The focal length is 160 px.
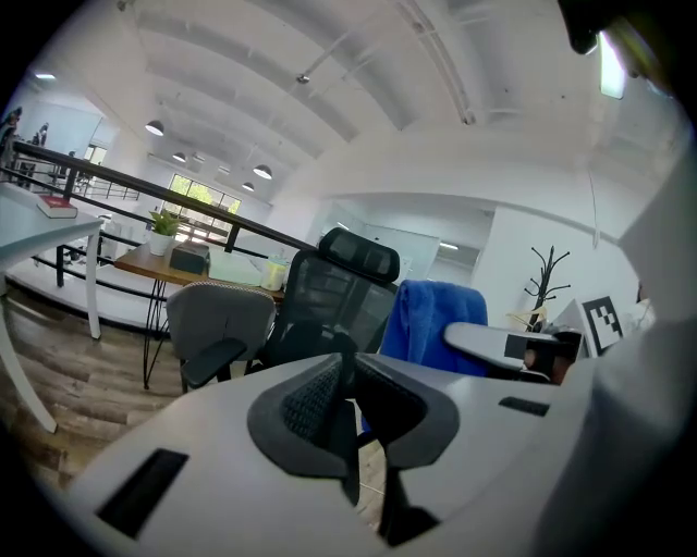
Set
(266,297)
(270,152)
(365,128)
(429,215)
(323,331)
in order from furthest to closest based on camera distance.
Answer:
(270,152) → (429,215) → (365,128) → (323,331) → (266,297)

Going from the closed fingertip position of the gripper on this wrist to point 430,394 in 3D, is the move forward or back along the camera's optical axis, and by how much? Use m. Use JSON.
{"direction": "back", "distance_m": 0.054}

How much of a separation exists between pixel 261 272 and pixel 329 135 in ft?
13.276

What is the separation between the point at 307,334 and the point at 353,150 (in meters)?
3.806

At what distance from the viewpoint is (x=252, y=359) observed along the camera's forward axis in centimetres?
64.0

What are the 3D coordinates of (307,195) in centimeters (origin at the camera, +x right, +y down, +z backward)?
(-103.6, -213.0, -405.9)

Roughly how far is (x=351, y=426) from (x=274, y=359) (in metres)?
0.425

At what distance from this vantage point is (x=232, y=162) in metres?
3.955

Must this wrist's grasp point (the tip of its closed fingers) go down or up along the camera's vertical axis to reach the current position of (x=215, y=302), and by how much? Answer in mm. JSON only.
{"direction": "down", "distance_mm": 36}

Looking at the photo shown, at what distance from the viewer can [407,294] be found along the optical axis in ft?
0.500

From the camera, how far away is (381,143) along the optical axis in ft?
8.230

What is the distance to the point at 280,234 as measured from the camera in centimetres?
128.7

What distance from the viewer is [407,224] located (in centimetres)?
390.0

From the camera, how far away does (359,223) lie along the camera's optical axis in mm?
5001

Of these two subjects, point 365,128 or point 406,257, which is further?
point 406,257

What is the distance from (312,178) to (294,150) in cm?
104.8

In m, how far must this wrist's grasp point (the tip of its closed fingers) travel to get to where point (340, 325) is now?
0.601

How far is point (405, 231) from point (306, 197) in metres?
2.791

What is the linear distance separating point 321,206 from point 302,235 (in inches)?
35.09

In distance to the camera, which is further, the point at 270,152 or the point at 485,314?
the point at 270,152

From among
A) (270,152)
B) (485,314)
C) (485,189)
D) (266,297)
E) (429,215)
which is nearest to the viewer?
(485,314)

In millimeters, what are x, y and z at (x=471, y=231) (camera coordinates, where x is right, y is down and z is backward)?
(2575, -918, -2884)

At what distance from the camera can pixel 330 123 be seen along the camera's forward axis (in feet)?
9.025

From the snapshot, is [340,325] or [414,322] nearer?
[414,322]

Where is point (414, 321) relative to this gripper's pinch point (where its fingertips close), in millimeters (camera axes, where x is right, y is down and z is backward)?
(55, -10, -34)

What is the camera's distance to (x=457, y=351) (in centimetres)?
13.3

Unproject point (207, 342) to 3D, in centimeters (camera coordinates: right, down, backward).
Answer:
(-50.7, 24.5, -47.0)
